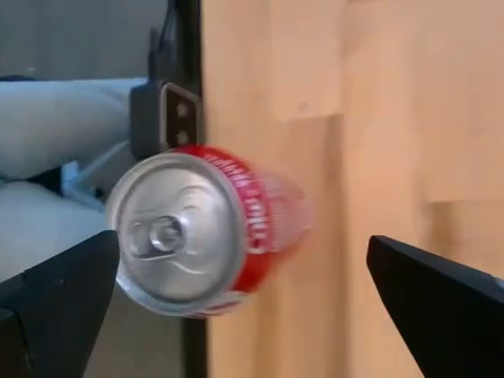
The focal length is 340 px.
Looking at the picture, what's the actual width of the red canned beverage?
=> Somewhere near 6.2 centimeters.
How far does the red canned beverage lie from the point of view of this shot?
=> 11.4 centimeters from the camera.
